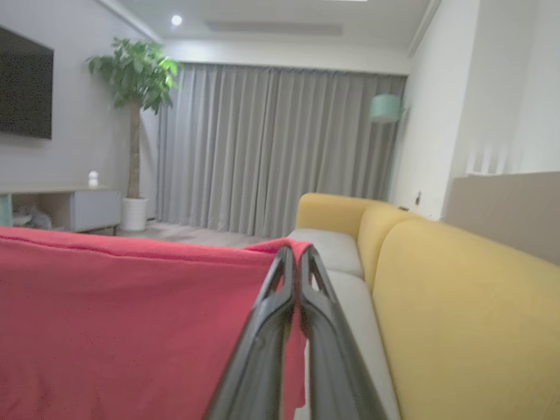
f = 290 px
**dist the sofa at (503, 326) to pixel (376, 58) (feet)?**
11.1

**How far away from the viewer does pixel (331, 48) sit (feet)?**
10.5

**Is pixel (191, 114) nearer the camera than the sofa at (503, 326) is?**
No

**Is pixel (514, 206) less than 6 feet away from where the picture was taken?**
Yes

